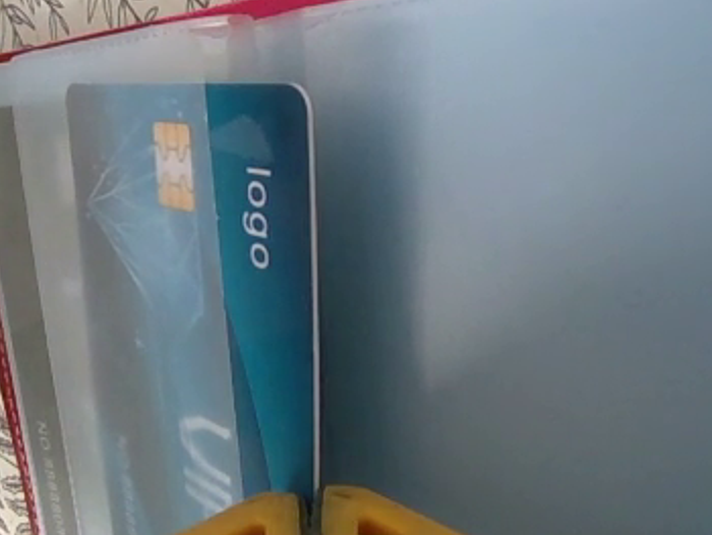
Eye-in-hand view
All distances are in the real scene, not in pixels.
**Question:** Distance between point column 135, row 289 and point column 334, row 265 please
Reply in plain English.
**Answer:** Around 31 mm, point to point.

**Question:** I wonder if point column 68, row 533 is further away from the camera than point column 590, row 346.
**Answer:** yes

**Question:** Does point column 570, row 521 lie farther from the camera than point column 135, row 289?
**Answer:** no

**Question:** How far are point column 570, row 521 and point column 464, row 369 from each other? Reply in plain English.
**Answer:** It comes to 21 mm.

